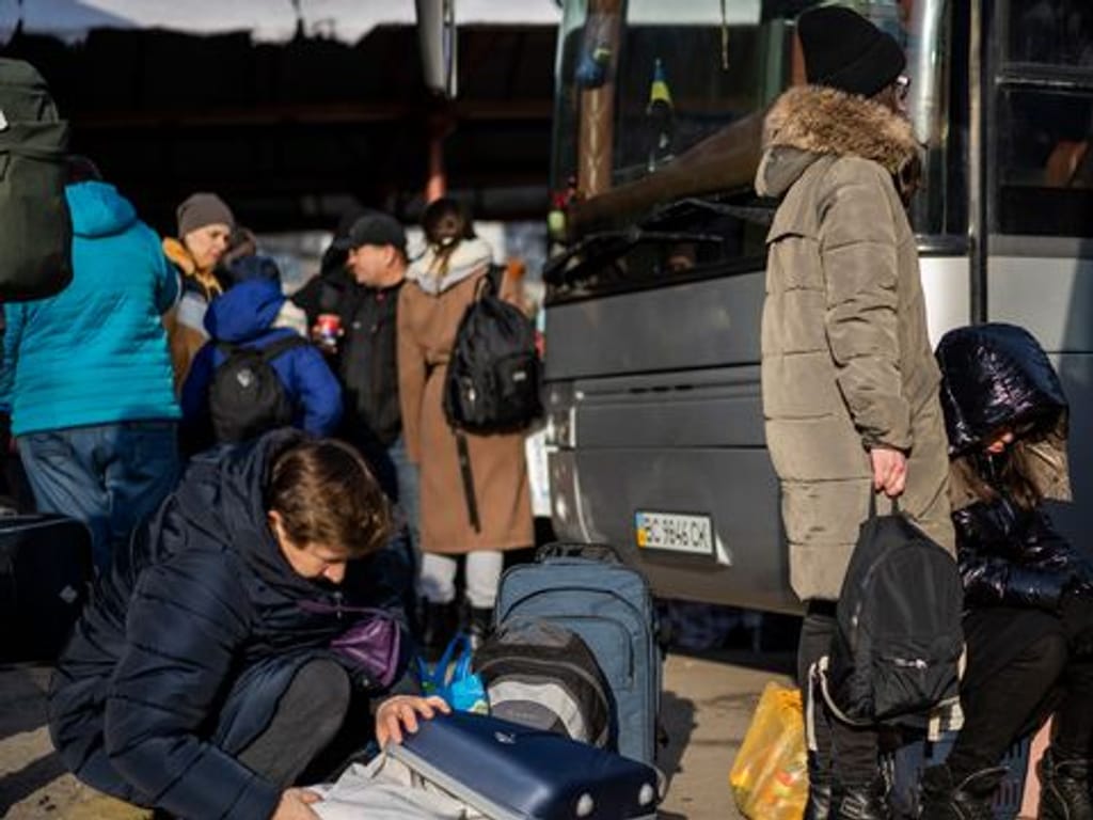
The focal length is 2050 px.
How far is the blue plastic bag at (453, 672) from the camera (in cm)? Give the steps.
Endpoints: (458, 631), (458, 711)
True size ≈ 18.3 cm
Apparent size = 711 − 631 = 80 px
Depth = focal length × true size / apparent size = 2050 × 18.3 / 80 = 468.9 cm
